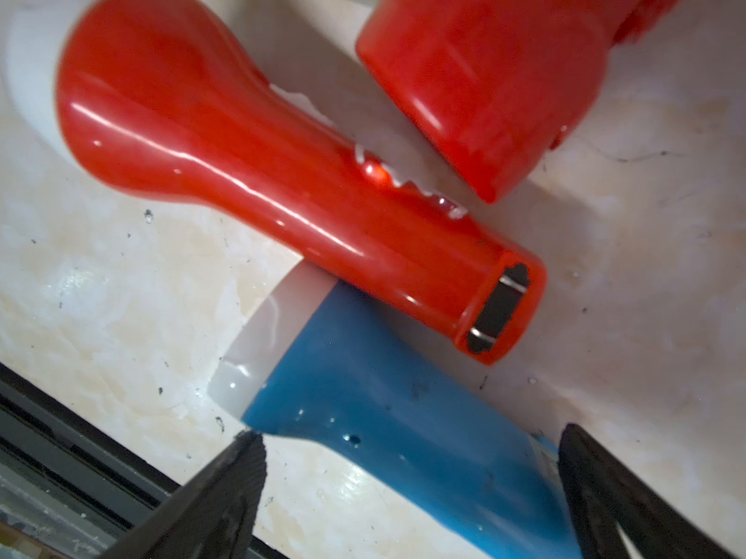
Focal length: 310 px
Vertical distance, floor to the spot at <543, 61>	3.8 centimetres
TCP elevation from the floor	2.7 centimetres
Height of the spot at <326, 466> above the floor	0.0 centimetres
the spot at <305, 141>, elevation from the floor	3.7 centimetres
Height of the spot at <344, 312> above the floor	3.4 centimetres
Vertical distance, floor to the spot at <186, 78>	4.1 centimetres
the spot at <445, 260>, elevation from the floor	3.7 centimetres
